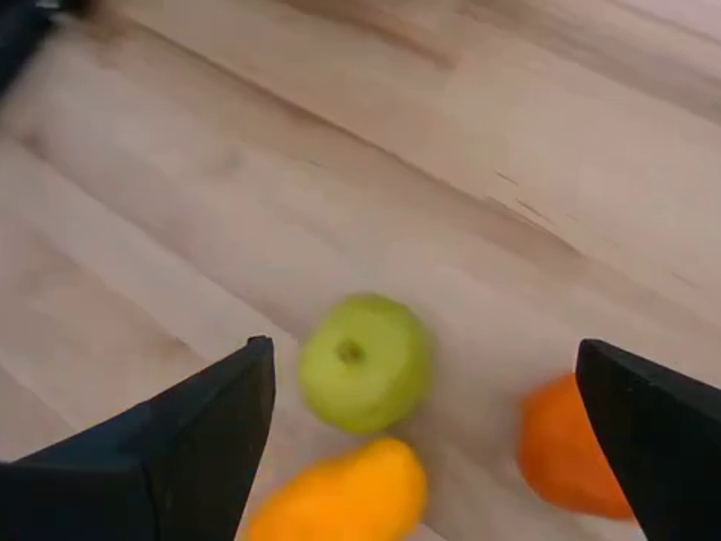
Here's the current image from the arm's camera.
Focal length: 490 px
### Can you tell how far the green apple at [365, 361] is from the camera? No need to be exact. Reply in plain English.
The camera's distance to the green apple at [365, 361] comes out to 247 millimeters.

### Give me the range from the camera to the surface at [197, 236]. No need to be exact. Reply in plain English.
The distance between the lens and the surface at [197, 236] is 358 millimeters.

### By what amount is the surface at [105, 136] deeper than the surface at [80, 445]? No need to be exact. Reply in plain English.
The depth of the surface at [105, 136] exceeds that of the surface at [80, 445] by 336 millimeters.

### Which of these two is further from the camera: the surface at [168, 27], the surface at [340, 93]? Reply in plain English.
When the surface at [168, 27] and the surface at [340, 93] are compared by camera distance, the farther is the surface at [168, 27].

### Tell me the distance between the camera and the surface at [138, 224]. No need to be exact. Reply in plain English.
From the lens, the surface at [138, 224] is about 372 millimeters away.

